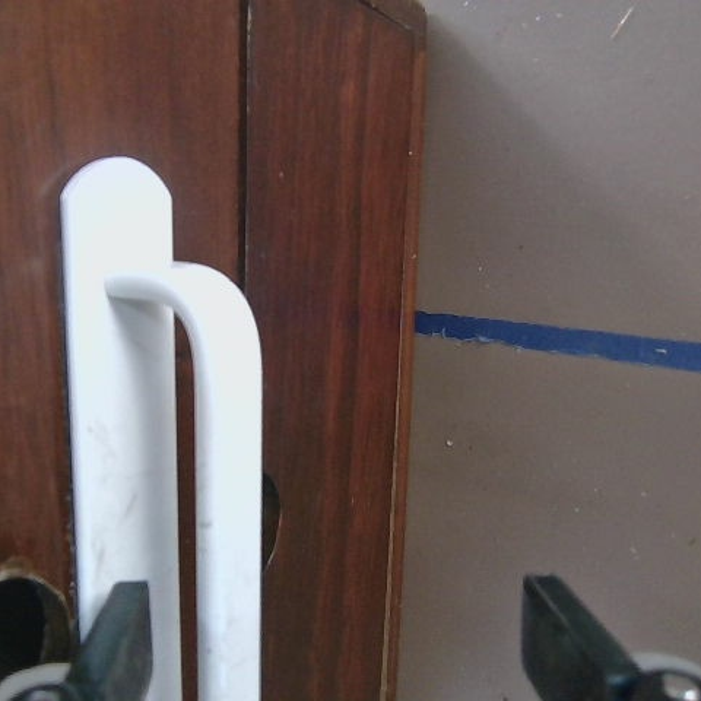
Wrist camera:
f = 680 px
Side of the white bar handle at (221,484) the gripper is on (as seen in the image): right
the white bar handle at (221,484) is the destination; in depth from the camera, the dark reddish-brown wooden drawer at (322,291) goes closer
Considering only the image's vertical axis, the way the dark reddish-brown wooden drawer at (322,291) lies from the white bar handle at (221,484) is up.
